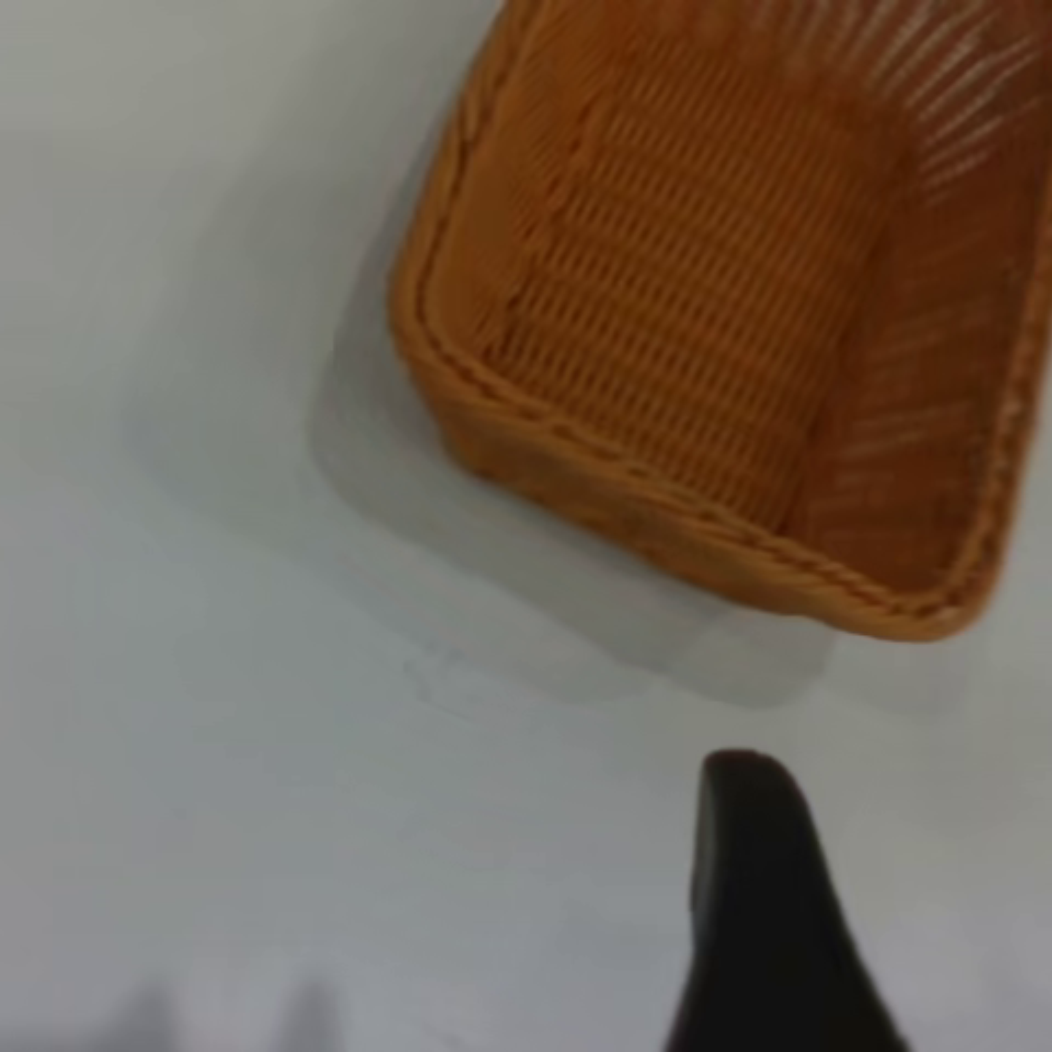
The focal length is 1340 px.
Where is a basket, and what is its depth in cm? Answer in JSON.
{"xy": [733, 264], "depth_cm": 50.6}
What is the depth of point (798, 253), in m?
0.516
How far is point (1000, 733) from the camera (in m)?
0.481
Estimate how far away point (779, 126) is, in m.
0.533
